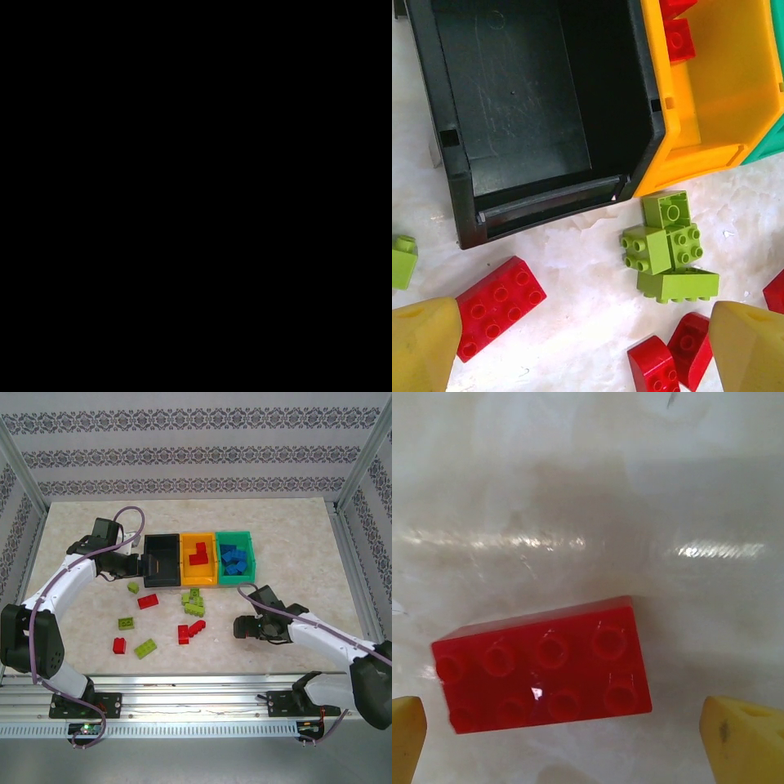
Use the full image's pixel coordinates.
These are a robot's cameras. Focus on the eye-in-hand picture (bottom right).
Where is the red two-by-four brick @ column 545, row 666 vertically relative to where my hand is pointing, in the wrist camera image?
up by 0.015 m
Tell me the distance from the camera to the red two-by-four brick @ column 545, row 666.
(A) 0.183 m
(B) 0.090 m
B
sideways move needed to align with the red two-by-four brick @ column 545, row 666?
left by 0.005 m
